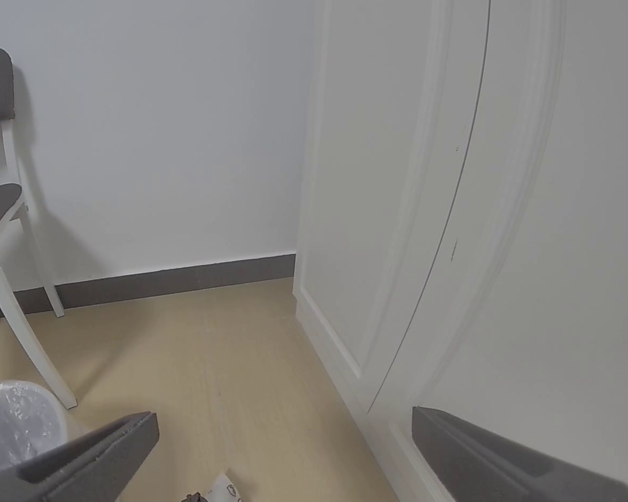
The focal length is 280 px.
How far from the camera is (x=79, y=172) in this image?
0.558 metres

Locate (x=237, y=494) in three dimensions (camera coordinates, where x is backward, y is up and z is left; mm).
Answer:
(-336, -394, 115)

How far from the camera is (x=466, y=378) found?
0.267 meters

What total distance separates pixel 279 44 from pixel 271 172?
14.11 inches

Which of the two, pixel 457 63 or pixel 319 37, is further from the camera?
pixel 319 37

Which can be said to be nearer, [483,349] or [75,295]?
[483,349]

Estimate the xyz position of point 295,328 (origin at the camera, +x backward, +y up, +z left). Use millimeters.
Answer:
(-778, -222, 50)

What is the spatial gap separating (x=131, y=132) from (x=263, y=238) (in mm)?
504

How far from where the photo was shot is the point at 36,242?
527 mm

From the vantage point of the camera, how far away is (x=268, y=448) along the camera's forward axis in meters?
0.449

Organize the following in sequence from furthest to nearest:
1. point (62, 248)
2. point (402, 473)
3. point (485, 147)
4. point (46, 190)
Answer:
point (62, 248) > point (46, 190) > point (402, 473) > point (485, 147)

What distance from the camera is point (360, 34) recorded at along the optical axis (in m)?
0.363

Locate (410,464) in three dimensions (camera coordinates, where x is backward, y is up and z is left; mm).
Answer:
(-340, -318, -157)

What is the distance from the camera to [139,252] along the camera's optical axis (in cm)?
73.1

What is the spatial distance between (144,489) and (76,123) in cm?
82.4

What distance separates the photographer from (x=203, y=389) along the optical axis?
54.4 cm

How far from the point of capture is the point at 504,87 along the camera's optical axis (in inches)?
7.90

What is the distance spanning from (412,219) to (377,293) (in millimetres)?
133

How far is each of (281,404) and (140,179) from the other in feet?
2.205

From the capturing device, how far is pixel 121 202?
2.120ft

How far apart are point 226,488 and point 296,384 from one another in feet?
0.968

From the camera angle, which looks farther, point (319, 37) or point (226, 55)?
point (226, 55)

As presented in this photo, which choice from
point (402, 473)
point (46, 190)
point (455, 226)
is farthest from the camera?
point (46, 190)
